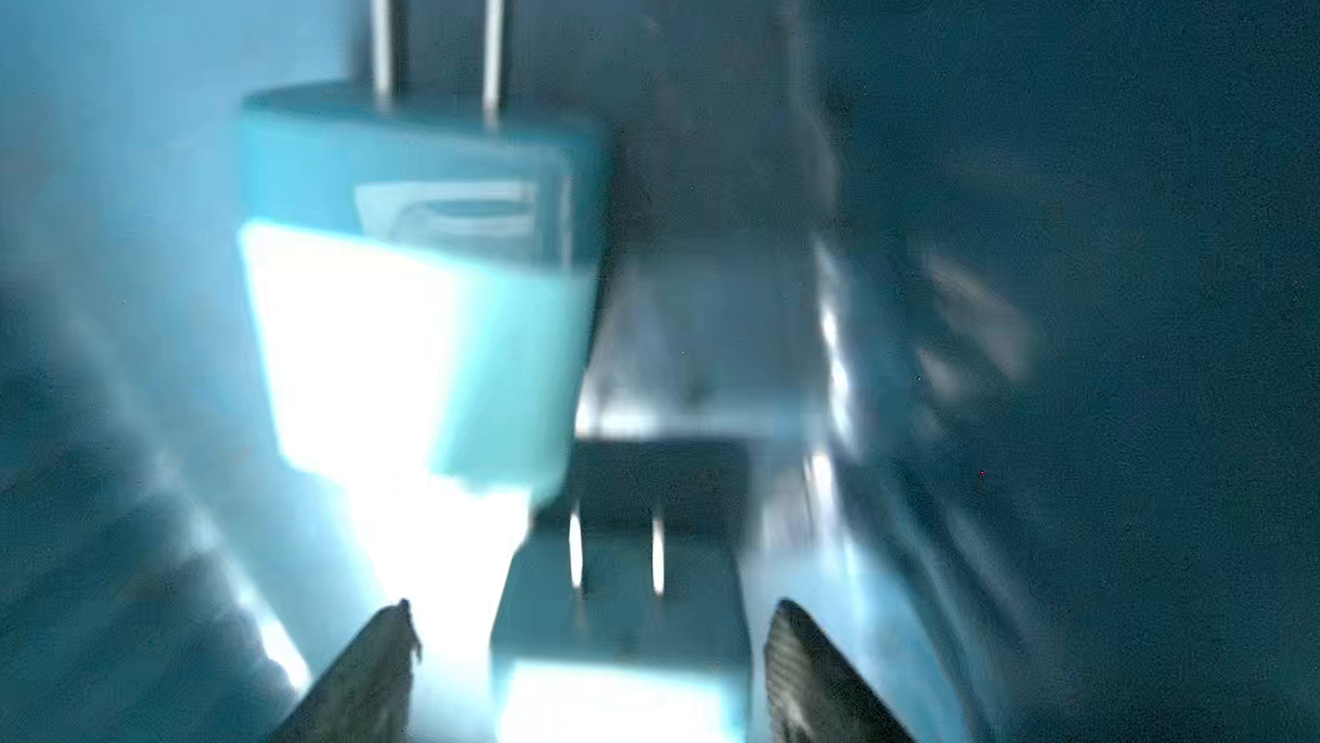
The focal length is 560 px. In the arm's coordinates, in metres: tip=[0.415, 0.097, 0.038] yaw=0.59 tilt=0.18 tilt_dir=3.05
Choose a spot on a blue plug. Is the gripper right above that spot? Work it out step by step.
Blue plug: at (618, 664)
Spot straight below the gripper: (582, 627)
Offset right in the image ≈ 0.007 m
Offset up in the image ≈ 0.003 m
Image right, in the arm's axes = (cos(yaw), sin(yaw)) = (cos(0.59), sin(0.59)) = (0.831, 0.556)
Image up, in the arm's axes = (-sin(yaw), cos(yaw)) = (-0.556, 0.831)
Move = offset right × image right + offset up × image up = 0.007 × (0.831, 0.556) + 0.003 × (-0.556, 0.831) = (0.004, 0.006) m
Goal = tip + move = (0.415, 0.097) + (0.004, 0.006) = (0.419, 0.103) m
Distance to move = √(0.004² + 0.006²) = 0.007 m
Lined up (within 0.02 m)? 0.007 < 0.02, so yes
